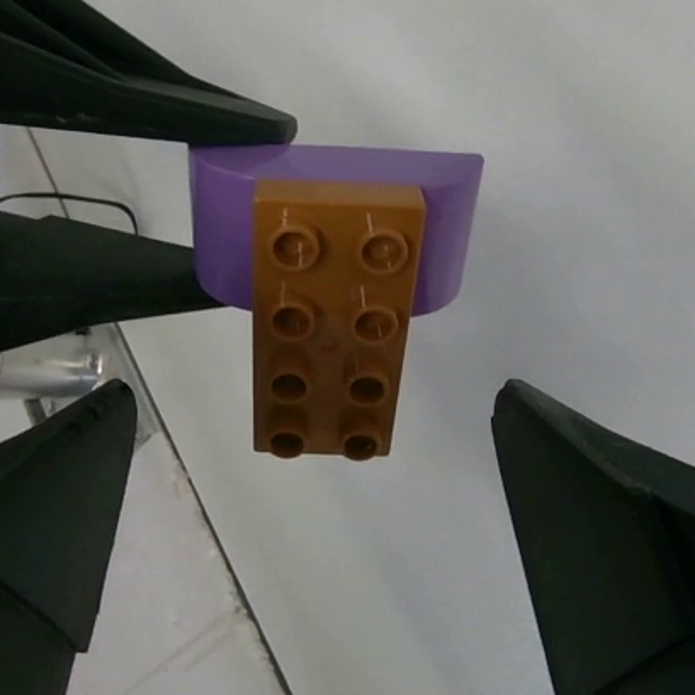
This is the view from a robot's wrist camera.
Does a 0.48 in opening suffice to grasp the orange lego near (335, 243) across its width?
no
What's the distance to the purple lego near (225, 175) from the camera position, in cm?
12.4 cm
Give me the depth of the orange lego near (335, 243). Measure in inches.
4.6 in
